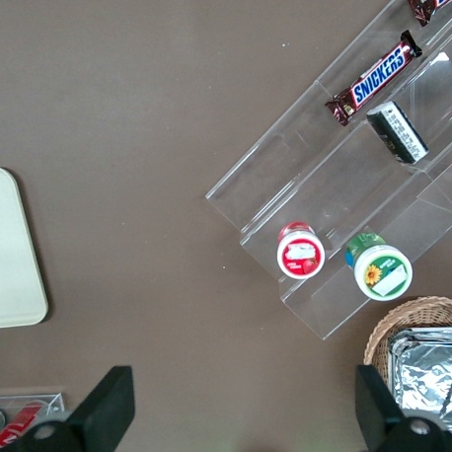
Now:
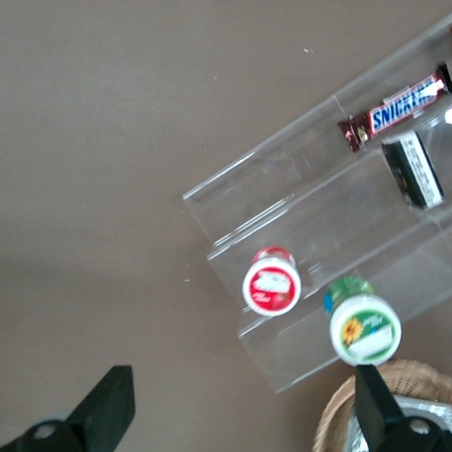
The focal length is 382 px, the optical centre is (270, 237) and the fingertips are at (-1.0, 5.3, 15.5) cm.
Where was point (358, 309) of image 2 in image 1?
[374, 257]
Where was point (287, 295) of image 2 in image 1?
[315, 259]
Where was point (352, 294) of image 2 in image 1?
[367, 247]
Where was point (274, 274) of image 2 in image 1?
[301, 244]
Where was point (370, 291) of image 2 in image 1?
[382, 241]
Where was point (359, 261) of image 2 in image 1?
[368, 218]
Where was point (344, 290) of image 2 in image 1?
[360, 245]
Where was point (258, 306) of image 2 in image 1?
[293, 273]
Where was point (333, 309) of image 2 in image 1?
[354, 262]
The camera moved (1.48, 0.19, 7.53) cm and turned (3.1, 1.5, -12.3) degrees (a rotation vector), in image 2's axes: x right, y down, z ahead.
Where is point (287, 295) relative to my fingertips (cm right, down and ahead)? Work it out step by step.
Match in image 1: (315, 259)
Lens distortion: small
Corrected for the turn = (315, 259) rotated by (-3.1, -1.5, 12.3) degrees = (297, 288)
Shift in x = 297 - 287 = 10 px
Pixels from centre = 297 - 270 = 27 px
Depth = (focal length * move right - pixels from centre * move ahead) / shift = (382 * 1.48 - 27 * 7.53) / 10 = (565.36 - 203.31) / 10 = 362.05 / 10 = 36.2 cm
Right of the camera = (x - centre x) * depth / focal length = (287 - 270) * 36.2 / 382 = 1.6 cm
Down from the camera = (y - centre y) * depth / focal length = (295 - 237) * 36.2 / 382 = 5.5 cm
Offset = (right, down, depth) - fingertips = (1.6, 5.5, 36.2) - (-1.0, 5.3, 15.5) = (2.6, 0.2, 20.7) cm
Between the fingers? no
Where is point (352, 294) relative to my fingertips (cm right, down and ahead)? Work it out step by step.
Match in image 1: (367, 247)
Lens distortion: small
Corrected for the turn = (367, 247) rotated by (-3.1, -1.5, 12.3) degrees = (350, 287)
Shift in y = 287 - 294 = -7 px, too small to triangulate
Depth by eye ≈ 33.3 cm
Right of the camera = (x - centre x) * depth / focal length = (352 - 270) * 33.3 / 382 = 7.1 cm
Down from the camera = (y - centre y) * depth / focal length = (294 - 237) * 33.3 / 382 = 5.0 cm
Offset = (right, down, depth) - fingertips = (7.1, 5.0, 33.3) - (-1.0, 5.3, 15.5) = (8.1, -0.3, 17.8) cm
Between the fingers? no
